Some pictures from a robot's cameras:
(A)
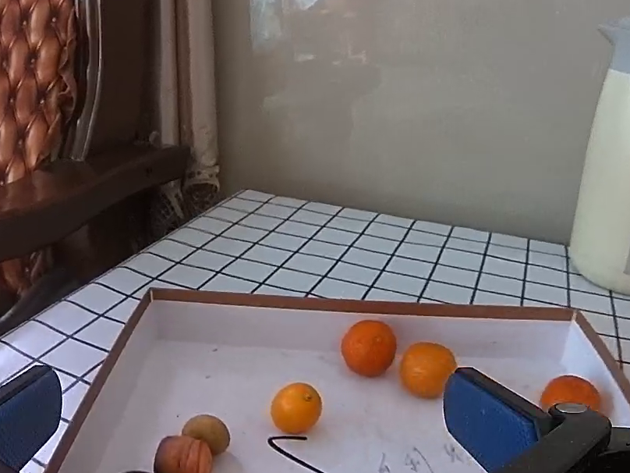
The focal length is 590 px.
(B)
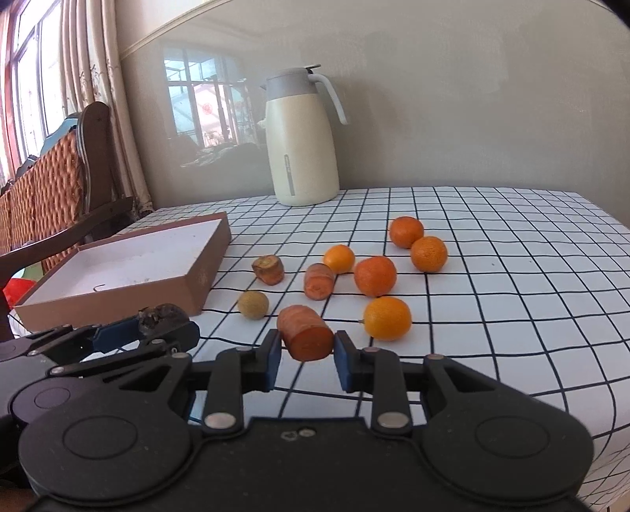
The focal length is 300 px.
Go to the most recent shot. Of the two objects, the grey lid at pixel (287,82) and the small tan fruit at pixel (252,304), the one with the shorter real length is the small tan fruit.
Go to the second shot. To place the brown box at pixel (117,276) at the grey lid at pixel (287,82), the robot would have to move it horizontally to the right in the image.
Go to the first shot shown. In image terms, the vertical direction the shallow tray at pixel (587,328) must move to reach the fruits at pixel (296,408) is down.
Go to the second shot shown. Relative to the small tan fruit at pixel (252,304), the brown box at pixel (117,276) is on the left in the image.
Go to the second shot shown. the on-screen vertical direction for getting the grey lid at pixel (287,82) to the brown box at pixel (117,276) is down
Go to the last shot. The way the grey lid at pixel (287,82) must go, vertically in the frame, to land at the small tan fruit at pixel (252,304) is down.
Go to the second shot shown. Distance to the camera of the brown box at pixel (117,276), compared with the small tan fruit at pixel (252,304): farther.
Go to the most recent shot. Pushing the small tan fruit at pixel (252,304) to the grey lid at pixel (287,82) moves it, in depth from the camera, farther
